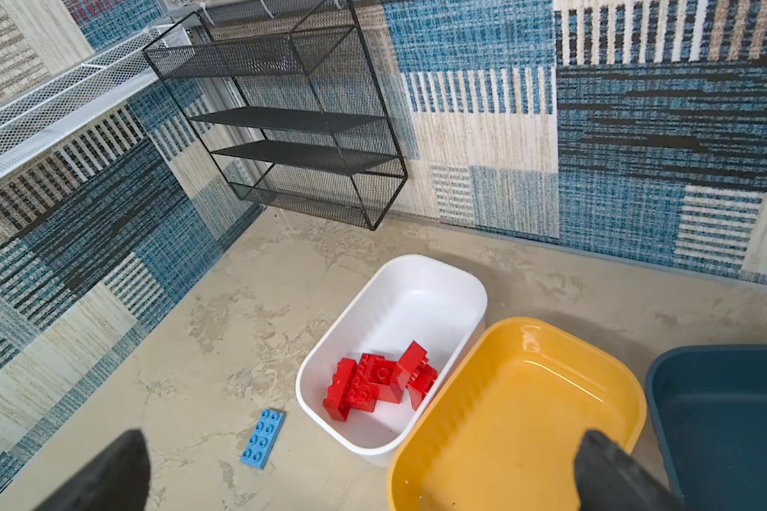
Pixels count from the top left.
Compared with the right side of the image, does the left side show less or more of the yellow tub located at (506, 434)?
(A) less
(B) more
(A) less
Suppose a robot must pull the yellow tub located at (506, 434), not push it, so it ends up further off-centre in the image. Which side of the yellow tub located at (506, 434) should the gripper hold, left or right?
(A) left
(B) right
(B) right
